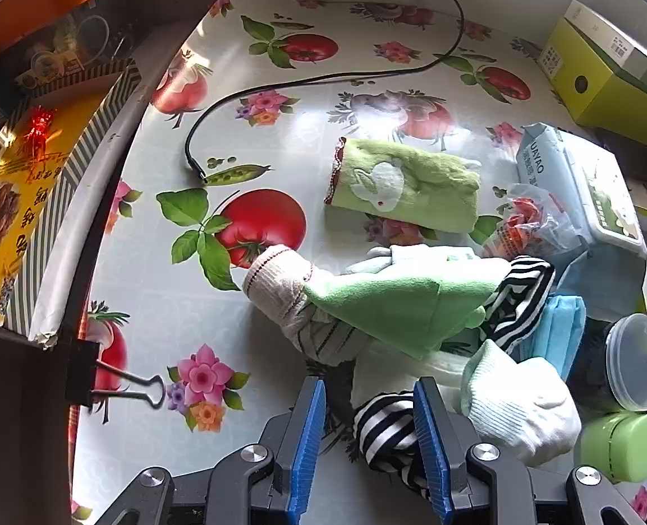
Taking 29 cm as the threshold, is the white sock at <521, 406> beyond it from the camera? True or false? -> False
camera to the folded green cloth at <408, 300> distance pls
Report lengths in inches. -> The camera is 6.6 in from the folded green cloth at <408, 300>.
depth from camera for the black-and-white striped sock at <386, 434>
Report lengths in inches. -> The depth is 6.4 in.
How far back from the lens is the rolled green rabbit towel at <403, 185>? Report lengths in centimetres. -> I'd estimate 23.8 cm.
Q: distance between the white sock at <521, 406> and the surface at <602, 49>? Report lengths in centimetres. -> Approximately 42.5 cm.
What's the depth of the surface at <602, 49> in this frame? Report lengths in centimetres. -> 25.1 cm.
